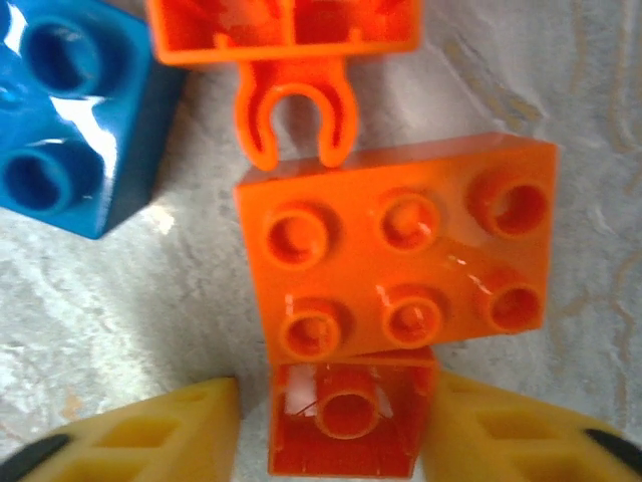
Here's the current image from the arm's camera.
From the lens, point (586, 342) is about 0.092 m away.
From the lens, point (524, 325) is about 0.065 m away.
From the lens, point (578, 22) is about 0.068 m away.
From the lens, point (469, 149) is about 0.060 m away.
